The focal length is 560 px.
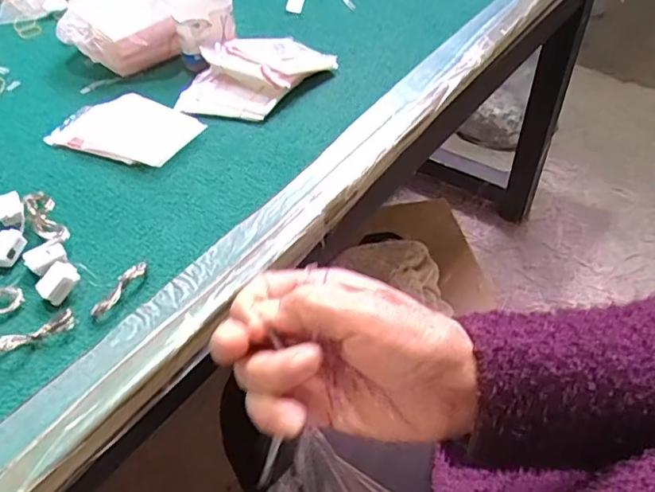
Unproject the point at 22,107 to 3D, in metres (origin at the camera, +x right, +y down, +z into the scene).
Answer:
(-0.321, -0.145, 0.594)

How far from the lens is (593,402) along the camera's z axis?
10.30 inches

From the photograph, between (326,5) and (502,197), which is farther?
(502,197)

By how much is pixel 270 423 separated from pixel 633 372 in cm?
17.2

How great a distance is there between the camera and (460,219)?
1.325m

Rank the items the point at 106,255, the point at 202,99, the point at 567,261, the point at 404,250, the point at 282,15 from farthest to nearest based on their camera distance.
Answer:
the point at 567,261 → the point at 404,250 → the point at 282,15 → the point at 202,99 → the point at 106,255

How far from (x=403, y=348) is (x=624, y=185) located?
132.2 cm

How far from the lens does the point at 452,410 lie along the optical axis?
25.7cm

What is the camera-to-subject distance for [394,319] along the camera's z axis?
0.819ft

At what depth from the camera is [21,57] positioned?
2.180 feet

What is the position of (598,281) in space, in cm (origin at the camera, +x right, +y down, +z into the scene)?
(55.5, 7.2, 115.2)

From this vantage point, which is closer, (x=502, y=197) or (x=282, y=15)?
(x=282, y=15)

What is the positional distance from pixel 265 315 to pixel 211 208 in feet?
0.753

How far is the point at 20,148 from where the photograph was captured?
543 mm

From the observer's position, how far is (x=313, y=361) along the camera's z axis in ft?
0.829

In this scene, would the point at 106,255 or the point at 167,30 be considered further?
the point at 167,30

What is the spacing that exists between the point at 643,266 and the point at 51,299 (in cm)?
116.2

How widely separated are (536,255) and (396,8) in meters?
0.689

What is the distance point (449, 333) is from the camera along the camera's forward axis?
256 millimetres

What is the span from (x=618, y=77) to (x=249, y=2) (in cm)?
133.1

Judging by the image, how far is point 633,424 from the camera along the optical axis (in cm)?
26.6

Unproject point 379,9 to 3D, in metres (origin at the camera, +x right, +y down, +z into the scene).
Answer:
(0.068, -0.308, 0.737)

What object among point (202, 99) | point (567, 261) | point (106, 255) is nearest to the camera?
point (106, 255)
